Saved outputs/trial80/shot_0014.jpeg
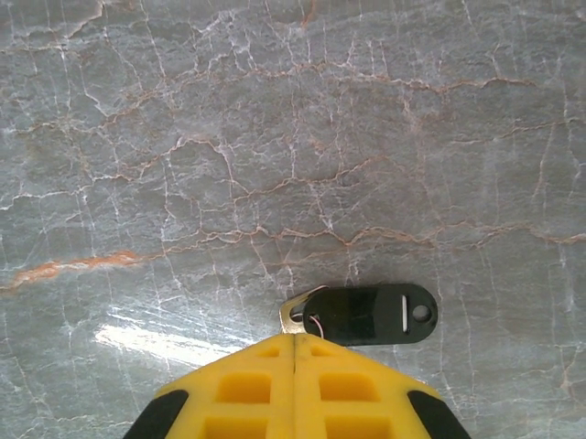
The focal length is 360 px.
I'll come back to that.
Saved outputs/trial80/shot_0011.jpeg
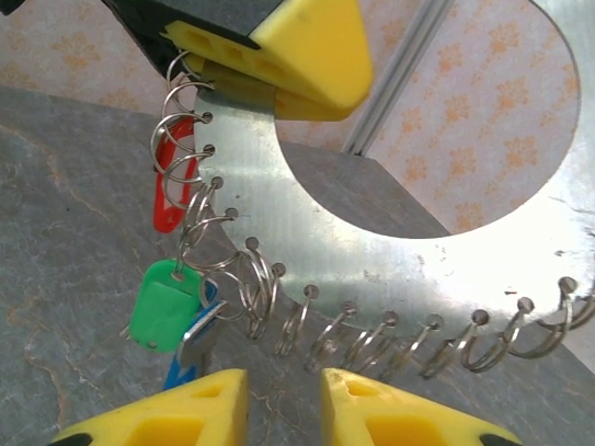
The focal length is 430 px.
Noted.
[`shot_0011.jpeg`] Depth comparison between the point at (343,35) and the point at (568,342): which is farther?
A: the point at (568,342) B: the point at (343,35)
A
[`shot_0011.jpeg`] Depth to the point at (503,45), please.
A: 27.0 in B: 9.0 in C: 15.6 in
A
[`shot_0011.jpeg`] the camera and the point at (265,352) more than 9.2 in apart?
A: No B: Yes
B
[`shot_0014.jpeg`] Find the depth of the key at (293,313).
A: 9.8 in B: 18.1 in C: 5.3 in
C
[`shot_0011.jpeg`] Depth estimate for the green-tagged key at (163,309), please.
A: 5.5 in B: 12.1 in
A
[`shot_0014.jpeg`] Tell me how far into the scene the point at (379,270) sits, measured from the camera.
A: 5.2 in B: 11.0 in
A
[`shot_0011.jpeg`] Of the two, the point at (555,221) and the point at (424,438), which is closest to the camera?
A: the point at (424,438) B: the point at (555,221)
A
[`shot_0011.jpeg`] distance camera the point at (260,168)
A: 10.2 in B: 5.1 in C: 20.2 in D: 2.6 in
B
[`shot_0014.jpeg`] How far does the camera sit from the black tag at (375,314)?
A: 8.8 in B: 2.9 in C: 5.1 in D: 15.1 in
C
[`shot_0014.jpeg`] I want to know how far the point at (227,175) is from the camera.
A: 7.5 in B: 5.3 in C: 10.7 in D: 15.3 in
B
